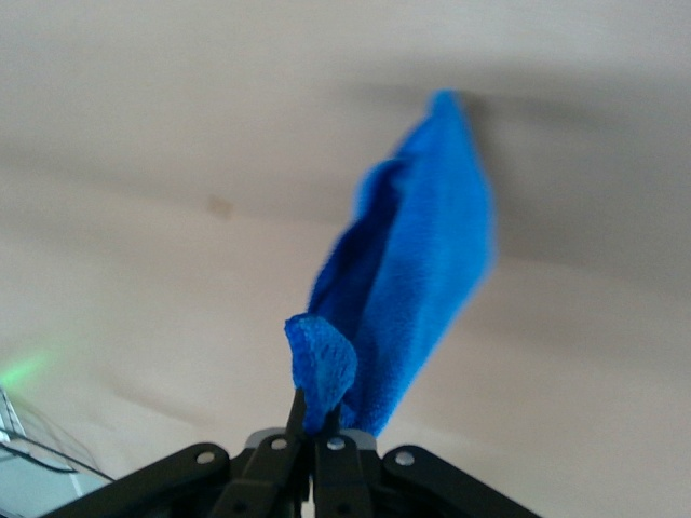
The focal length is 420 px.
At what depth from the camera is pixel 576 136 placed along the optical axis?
1.080ft

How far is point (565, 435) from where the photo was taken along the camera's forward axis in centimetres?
46.4

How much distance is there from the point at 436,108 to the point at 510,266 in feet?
0.533

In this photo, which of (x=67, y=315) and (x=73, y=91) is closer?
(x=73, y=91)

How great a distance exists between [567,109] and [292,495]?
334 mm

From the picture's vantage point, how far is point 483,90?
1.100 feet

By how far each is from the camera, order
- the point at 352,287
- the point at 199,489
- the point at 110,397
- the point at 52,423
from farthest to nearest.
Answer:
the point at 52,423 > the point at 110,397 > the point at 352,287 > the point at 199,489

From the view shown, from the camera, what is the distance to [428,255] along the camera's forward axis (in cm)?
26.6

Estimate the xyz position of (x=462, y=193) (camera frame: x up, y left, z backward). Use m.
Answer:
(0.054, -0.091, -0.333)

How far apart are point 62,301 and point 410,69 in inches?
24.93

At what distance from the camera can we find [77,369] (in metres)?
0.736

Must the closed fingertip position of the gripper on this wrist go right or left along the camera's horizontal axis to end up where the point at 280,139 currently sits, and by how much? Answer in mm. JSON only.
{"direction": "left", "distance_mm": 56}

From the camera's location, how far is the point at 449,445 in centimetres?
52.8

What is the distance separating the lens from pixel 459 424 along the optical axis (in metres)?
0.507

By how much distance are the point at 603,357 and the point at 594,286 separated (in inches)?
3.23

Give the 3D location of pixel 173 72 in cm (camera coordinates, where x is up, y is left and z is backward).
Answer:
(18.8, 17.5, -41.5)

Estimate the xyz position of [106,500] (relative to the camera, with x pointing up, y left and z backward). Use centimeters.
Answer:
(-5.4, 5.4, -9.3)

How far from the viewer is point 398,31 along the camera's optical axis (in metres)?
0.336

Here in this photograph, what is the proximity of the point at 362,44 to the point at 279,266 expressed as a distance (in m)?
0.249

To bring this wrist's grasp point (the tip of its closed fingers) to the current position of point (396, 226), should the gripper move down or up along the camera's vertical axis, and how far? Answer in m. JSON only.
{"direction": "up", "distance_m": 0.083}

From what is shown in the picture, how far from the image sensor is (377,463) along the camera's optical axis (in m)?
0.115

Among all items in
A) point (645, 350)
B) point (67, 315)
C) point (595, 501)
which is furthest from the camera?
point (67, 315)

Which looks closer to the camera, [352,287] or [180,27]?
[352,287]

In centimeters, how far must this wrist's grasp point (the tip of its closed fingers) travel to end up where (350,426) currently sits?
2.0

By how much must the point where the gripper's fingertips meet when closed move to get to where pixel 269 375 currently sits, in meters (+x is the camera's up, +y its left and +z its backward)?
(-0.098, 0.098, -0.412)

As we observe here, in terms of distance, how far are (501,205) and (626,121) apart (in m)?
0.110

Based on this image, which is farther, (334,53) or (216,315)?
(216,315)
